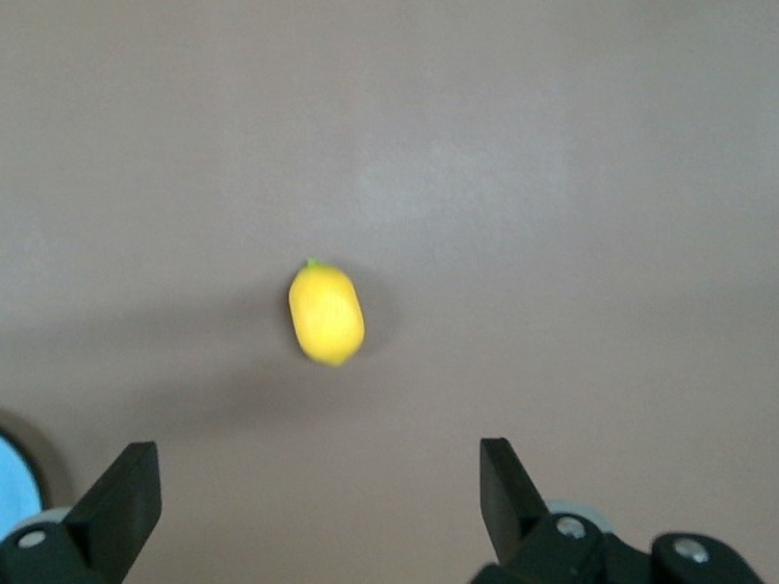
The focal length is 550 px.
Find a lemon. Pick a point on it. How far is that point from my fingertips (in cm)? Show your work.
Where the fingertips would meet: pixel (321, 446), depth ≈ 16.4 cm
Lemon: pixel (326, 313), depth ≈ 43.6 cm
Forward = object depth − fingertip depth = 43.6 − 16.4 = 27.2 cm
Right of the fingertips ≈ -1.4 cm
Down from the fingertips ≈ -0.8 cm
Distance = √(forward² + right² + down²) = √(27.2² + (-1.4)² + (-0.8)²) = 27.2 cm
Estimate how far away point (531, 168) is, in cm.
50.5
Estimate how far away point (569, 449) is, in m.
0.51
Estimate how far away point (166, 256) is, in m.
0.50
